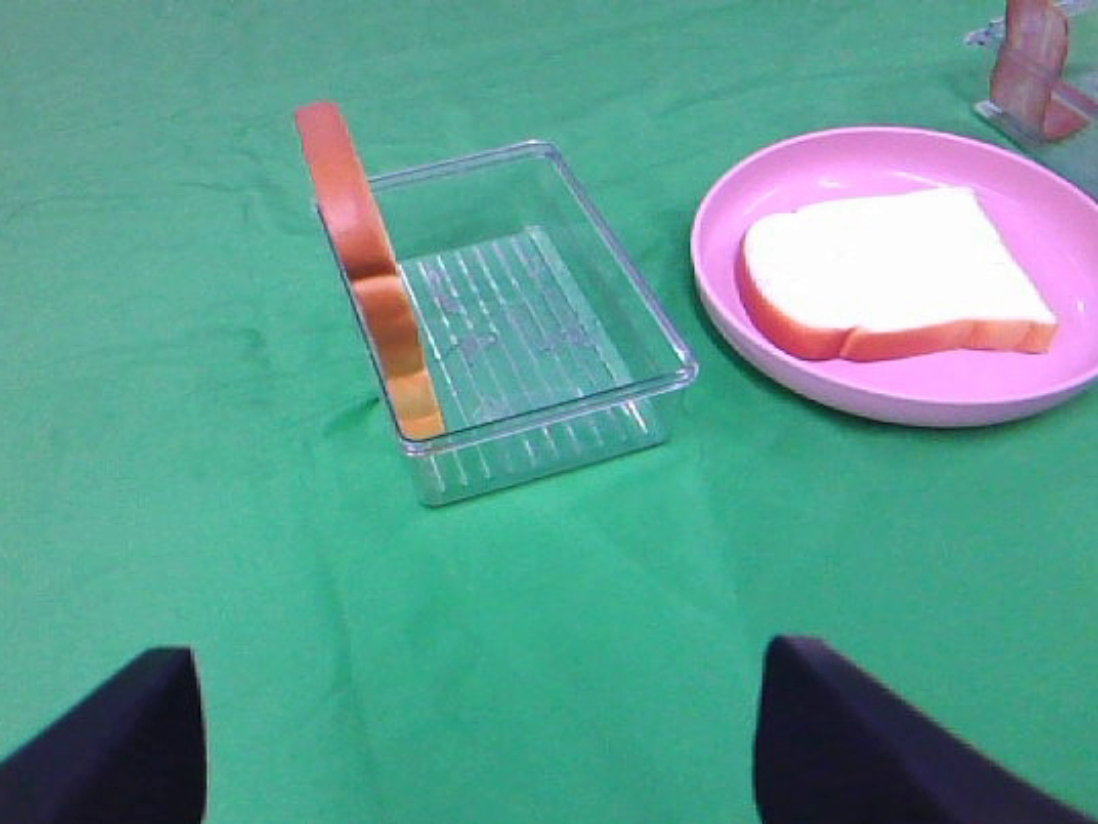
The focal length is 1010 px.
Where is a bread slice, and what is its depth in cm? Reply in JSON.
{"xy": [904, 275], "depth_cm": 49.7}
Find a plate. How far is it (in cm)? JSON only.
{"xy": [1068, 244], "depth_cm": 51.8}
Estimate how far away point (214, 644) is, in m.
0.41
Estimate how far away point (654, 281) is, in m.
0.54
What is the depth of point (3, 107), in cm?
68.5
